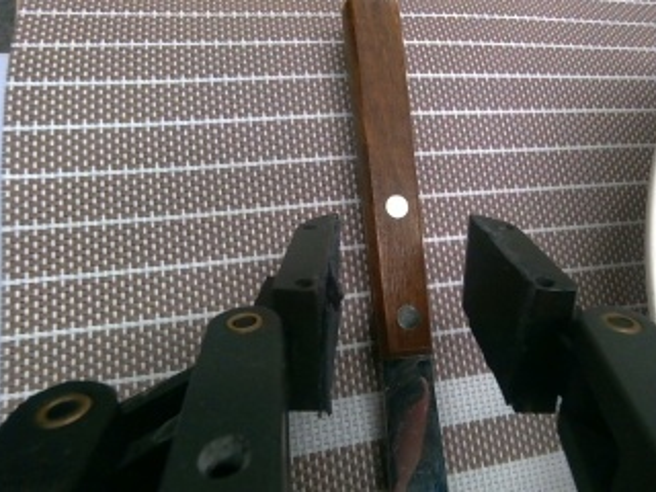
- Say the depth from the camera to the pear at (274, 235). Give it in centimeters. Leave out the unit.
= can't see any pear
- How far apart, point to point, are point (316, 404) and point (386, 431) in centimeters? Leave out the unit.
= 3.6
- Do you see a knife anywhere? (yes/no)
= yes
